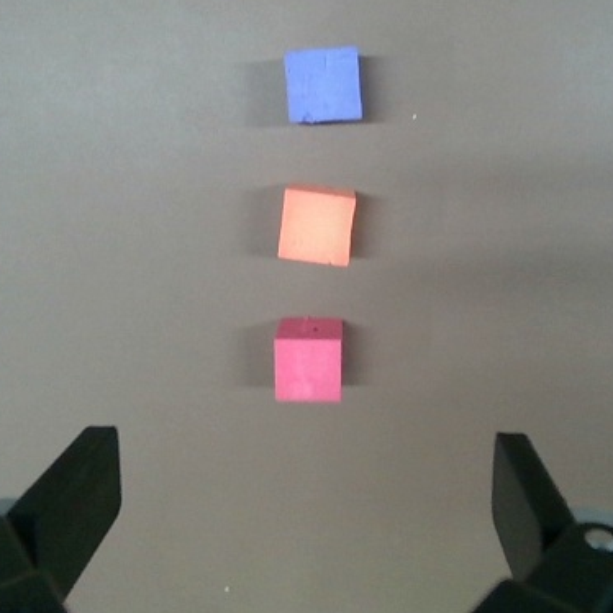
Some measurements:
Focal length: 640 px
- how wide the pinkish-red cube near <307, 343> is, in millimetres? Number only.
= 57
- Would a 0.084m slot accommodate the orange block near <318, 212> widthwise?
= yes
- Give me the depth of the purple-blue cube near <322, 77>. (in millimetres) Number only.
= 529
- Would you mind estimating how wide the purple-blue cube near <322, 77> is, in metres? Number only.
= 0.060
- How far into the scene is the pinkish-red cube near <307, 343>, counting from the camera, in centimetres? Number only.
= 56.8
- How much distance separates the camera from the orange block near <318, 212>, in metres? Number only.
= 0.547
